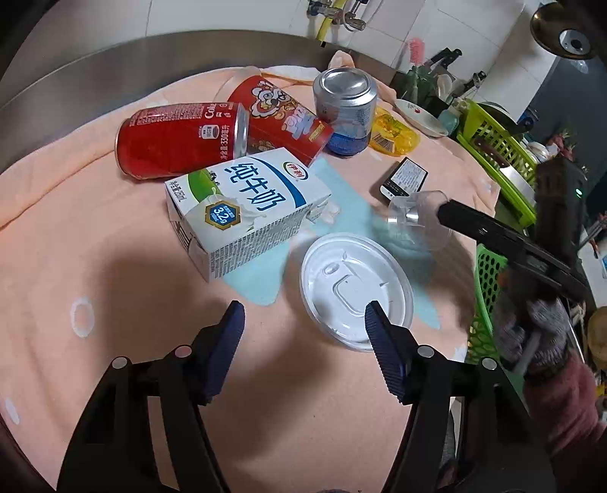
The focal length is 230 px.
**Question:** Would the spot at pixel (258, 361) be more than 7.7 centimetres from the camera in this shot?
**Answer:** yes

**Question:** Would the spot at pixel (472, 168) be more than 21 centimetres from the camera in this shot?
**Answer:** yes

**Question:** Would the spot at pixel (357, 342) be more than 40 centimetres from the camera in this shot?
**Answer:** no

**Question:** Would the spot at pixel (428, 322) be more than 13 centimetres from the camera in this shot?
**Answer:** yes

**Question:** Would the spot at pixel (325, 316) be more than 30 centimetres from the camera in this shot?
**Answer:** no

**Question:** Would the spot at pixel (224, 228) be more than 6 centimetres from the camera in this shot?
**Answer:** yes

